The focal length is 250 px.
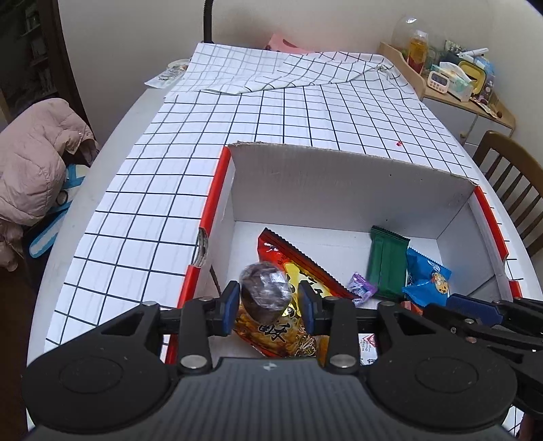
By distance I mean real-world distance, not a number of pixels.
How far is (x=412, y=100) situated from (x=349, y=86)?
184 mm

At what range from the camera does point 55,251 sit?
0.852 ft

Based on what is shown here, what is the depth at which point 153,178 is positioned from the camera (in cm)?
34.4

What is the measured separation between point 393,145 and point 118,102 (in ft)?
3.437

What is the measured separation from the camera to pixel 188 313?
88 millimetres

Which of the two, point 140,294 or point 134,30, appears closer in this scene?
point 140,294

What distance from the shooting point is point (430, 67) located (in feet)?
2.156

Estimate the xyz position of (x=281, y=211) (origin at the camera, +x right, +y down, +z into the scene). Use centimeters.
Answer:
(1.4, -1.6, 28.2)

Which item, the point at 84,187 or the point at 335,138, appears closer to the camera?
the point at 84,187

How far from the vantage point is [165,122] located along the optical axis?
44.3 cm

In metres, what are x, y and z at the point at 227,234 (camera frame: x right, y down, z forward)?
(-0.041, 0.009, 0.255)

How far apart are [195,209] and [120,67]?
886 millimetres

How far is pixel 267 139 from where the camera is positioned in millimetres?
412

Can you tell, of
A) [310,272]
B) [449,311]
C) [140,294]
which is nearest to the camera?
[449,311]

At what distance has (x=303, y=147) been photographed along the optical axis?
0.219 meters

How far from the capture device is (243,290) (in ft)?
0.480

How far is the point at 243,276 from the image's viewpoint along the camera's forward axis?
150mm

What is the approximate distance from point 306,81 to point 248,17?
16.07 inches

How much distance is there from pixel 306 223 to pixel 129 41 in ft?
3.150

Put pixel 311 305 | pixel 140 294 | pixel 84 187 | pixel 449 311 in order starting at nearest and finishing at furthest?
pixel 311 305
pixel 449 311
pixel 140 294
pixel 84 187

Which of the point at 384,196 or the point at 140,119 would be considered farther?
the point at 140,119

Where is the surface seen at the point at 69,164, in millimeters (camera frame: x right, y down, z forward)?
(-747, -229, 716)

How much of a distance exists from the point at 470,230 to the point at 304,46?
87.2cm
